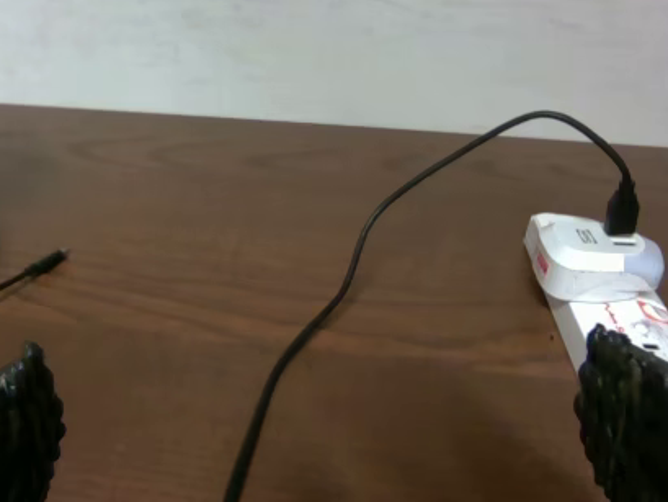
Input: From the tips of the fingers, how far forward along the approach axis is the connector located at (623, 208)? No need to be exact. Reply in plain English.
Output: About 22 cm.
Input: What's the horizontal offset of the connector located at (623, 208) from the tool tip in this view? No need to be exact. Reply in plain English.
Output: Something like 19 cm right.
